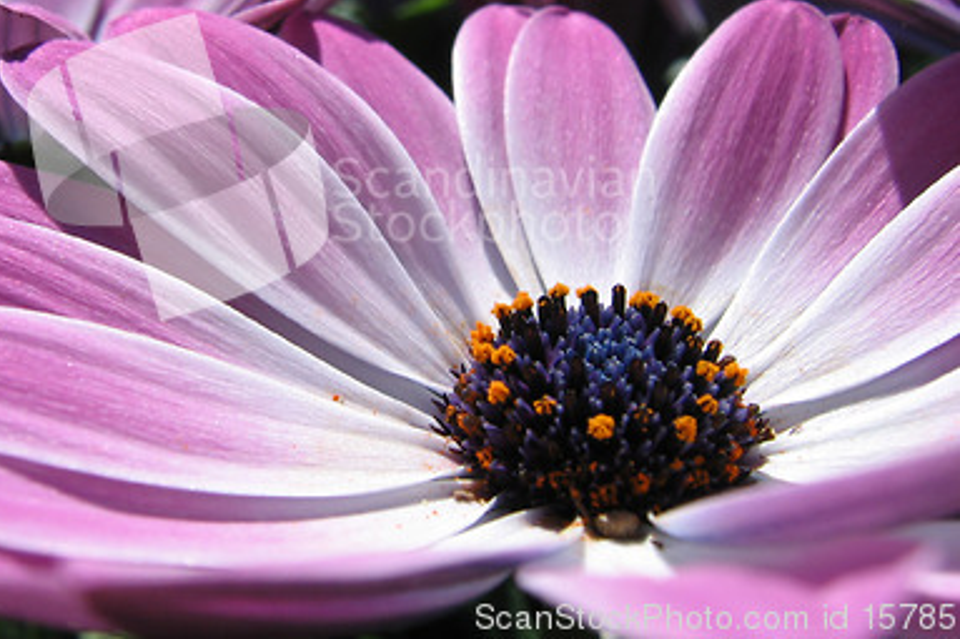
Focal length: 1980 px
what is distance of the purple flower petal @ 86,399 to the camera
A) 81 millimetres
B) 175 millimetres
A

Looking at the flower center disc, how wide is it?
12 millimetres

